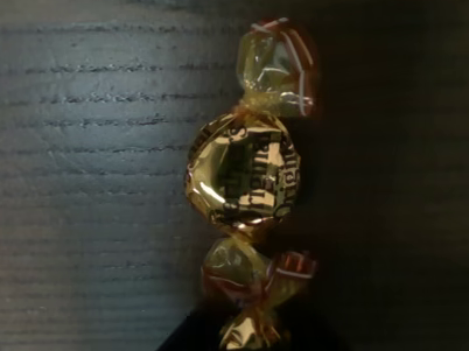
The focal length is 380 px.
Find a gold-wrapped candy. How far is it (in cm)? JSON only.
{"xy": [244, 159], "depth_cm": 6.8}
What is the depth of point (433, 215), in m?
0.086
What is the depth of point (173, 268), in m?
0.091
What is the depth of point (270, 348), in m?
0.078
